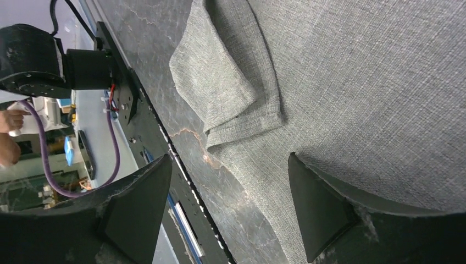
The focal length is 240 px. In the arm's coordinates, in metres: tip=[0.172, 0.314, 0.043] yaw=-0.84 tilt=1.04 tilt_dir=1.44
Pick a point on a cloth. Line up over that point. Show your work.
Cloth: at (366, 56)
Where the gripper would land: (264, 150)
Error right in the image ≈ 0.063 m
Error up in the image ≈ 0.059 m
Image right, in the arm's axes = (cos(yaw), sin(yaw)) = (cos(-0.84), sin(-0.84)) = (0.667, -0.745)
Image up, in the arm's axes = (-sin(yaw), cos(yaw)) = (0.745, 0.667)
Move = error right · image right + error up · image up = 0.063 · (0.667, -0.745) + 0.059 · (0.745, 0.667) = (0.086, -0.008) m
Target = tip + move = (0.172, 0.314) + (0.086, -0.008) = (0.258, 0.306) m
Length of the move = √(0.086² + (-0.008)²) = 0.086 m
Lined up to begin with (within 0.02 m)? 0.086 ≥ 0.02, so no
